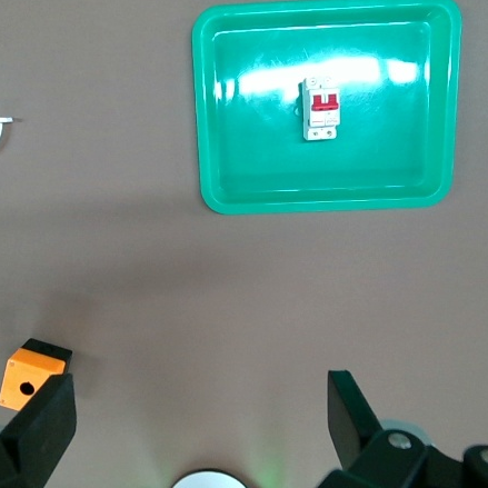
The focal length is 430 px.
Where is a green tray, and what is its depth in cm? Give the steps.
Position in the image: (388, 49)
Edges: (196, 111), (456, 99)
Size in the image = sqrt((456 - 196)^2 + (111 - 99)^2) = 260 px
Actual size: about 33.3 cm
Distance from the camera = focal length * actual size / size in the image = 430 * 33.3 / 260 = 55.1 cm
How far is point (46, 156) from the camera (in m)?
0.605
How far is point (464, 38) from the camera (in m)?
0.551
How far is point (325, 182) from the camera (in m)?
0.597
